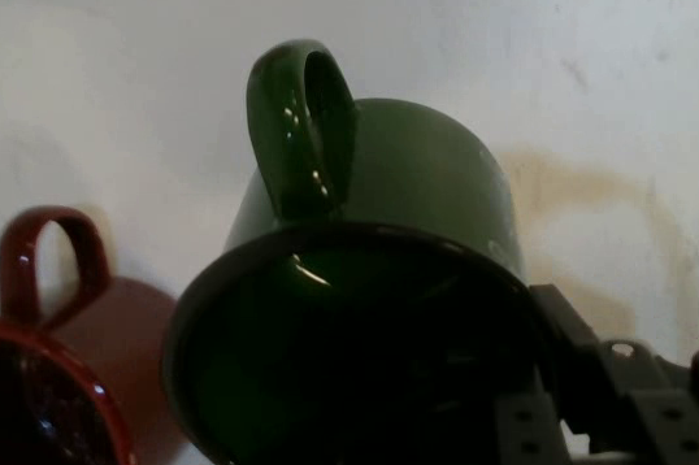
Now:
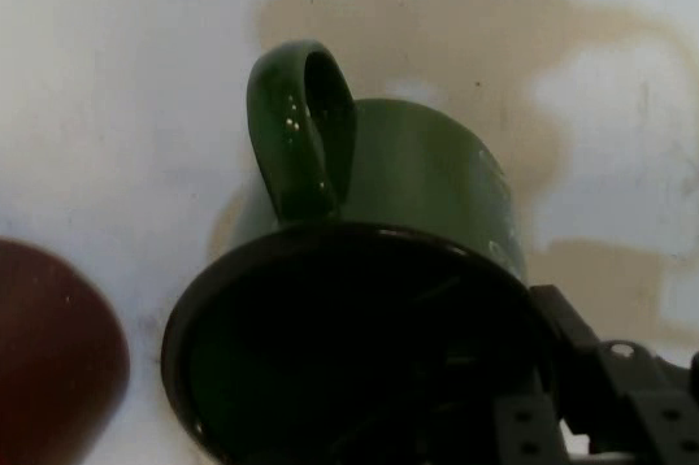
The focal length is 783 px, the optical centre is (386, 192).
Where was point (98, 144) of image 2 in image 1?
[213, 204]
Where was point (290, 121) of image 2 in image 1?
moved
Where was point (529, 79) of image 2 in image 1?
[559, 170]
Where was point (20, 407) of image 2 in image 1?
[136, 399]
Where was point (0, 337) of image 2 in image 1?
[124, 346]
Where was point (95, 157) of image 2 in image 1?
[209, 215]
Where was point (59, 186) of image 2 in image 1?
[177, 236]
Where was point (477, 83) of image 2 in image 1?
[517, 171]
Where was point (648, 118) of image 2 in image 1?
[655, 206]
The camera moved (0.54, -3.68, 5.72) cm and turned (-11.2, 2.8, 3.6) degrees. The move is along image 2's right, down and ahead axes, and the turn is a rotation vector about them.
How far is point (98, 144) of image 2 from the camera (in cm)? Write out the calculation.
In image 1: (213, 204)
Lens distortion: small
With the camera's turn undone = (213, 204) rotated by (11.2, -2.8, -3.6) degrees = (166, 61)
Disparity in y = 61 − 144 = -83 px
Pixels from centre = 61 − 192 = -131 px
Depth = (focal length × move down − pixels from centre × move ahead) / disparity = (783 × (-3.68) − (-131) × 5.72) / (-83) = (-2881.44 − (-749.32)) / (-83) = -2132.12 / (-83) = 25.7 cm
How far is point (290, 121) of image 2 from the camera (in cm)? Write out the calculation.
In image 1: it moved, so can't triangulate
Estimated depth ≈ 13.5 cm
